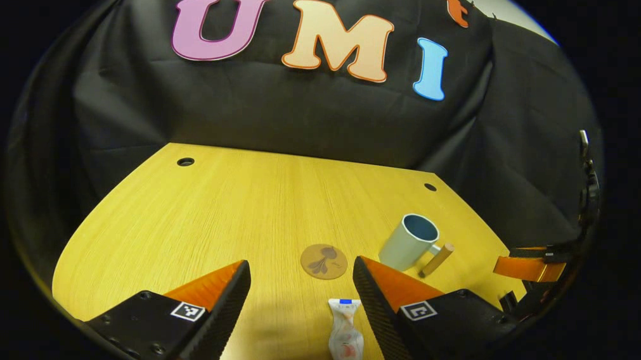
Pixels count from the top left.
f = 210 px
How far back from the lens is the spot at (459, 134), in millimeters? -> It's roughly 764 millimeters from the lens.
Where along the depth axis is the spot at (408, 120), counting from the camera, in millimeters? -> The spot at (408, 120) sits about 687 millimeters away.
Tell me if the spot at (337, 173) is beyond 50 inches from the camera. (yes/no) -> no
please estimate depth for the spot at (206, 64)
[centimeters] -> Looks like 42.9 centimeters.
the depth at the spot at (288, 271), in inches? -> It's about 10.9 inches away.
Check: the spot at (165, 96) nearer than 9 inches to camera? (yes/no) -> no
